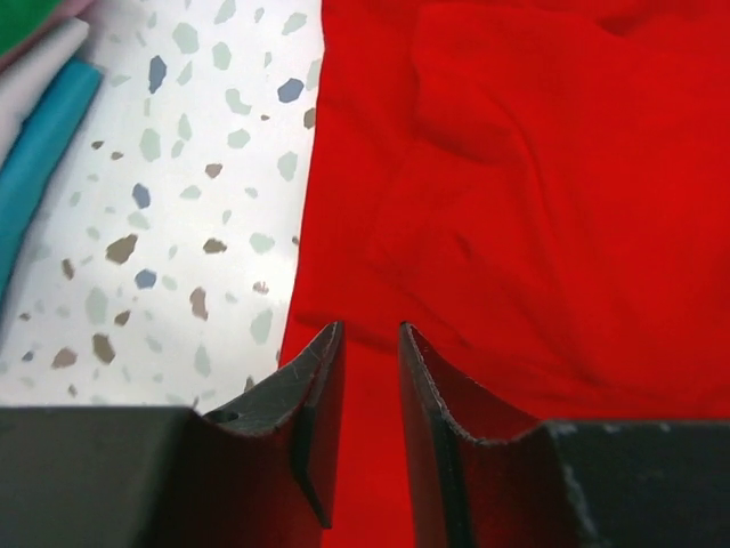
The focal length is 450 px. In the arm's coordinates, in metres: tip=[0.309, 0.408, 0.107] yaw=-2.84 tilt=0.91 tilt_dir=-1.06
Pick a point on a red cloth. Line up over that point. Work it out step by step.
Red cloth: pixel (518, 194)
Where the gripper would land: (414, 316)
Error right in the image: about 0.051 m
Error up in the image: about 0.059 m
Image right, in the arm's axes = (cos(yaw), sin(yaw)) = (cos(-2.84), sin(-2.84)) = (-0.955, -0.297)
Image up, in the arm's axes = (-sin(yaw), cos(yaw)) = (0.297, -0.955)
Move = error right * image right + error up * image up = 0.051 * (-0.955, -0.297) + 0.059 * (0.297, -0.955) = (-0.031, -0.071) m
New position = tip + move = (0.309, 0.408) + (-0.031, -0.071) = (0.278, 0.337) m
Length of the move = sqrt((-0.031)^2 + (-0.071)^2) = 0.077 m
Lined up before the move (within 0.02 m)? 0.077 >= 0.02, so no
